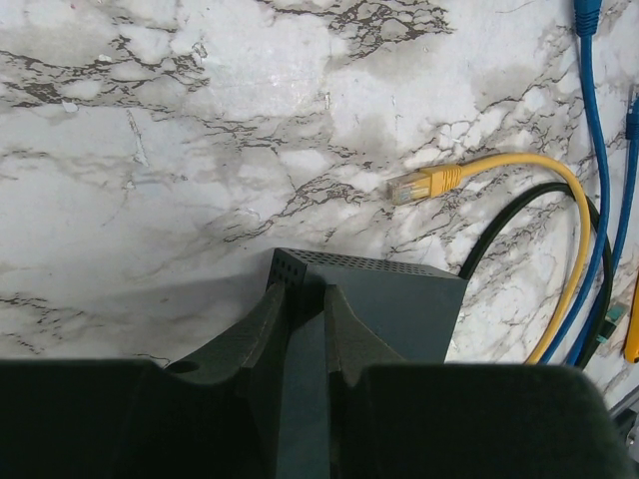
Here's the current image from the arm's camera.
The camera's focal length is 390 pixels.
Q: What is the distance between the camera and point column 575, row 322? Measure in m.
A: 0.346
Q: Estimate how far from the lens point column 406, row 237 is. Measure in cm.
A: 20.2
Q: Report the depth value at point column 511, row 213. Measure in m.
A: 0.239
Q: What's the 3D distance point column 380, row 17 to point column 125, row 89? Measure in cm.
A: 10.6
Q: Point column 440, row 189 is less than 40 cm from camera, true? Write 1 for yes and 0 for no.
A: 1
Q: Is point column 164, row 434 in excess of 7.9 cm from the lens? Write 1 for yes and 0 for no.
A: 0
